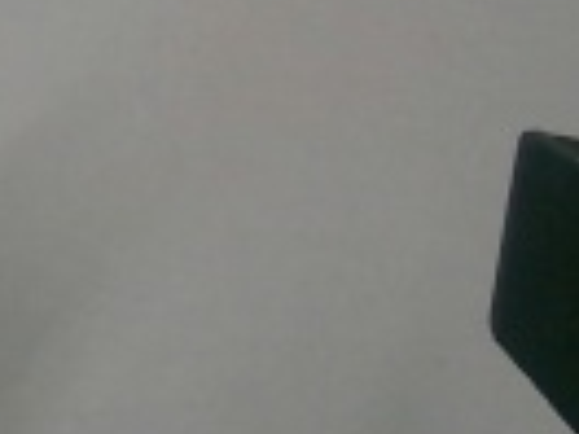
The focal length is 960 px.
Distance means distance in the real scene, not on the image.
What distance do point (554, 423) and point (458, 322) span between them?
25mm

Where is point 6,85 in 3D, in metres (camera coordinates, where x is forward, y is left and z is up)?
(0.174, 0.053, 0.025)

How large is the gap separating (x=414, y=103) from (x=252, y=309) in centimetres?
6.8

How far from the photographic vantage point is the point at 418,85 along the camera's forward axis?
0.734 feet

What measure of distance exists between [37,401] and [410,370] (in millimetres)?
72

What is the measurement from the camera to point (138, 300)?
6.60 inches

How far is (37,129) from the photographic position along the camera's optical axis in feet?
0.567

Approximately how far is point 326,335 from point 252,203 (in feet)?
0.093

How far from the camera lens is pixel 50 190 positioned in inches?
6.63

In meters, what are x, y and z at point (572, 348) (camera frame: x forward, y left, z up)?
(0.102, -0.026, -0.013)

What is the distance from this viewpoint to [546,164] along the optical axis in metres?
0.105

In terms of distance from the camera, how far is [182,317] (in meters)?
0.170

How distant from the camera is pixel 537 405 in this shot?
0.653ft

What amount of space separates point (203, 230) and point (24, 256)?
3.6 centimetres

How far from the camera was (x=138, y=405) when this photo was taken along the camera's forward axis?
0.160 m

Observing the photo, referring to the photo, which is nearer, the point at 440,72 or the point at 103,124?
the point at 103,124

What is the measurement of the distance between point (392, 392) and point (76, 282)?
2.44 inches

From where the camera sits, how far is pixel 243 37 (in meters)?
0.206

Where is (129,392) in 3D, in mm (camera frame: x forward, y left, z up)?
(160, 27, -30)
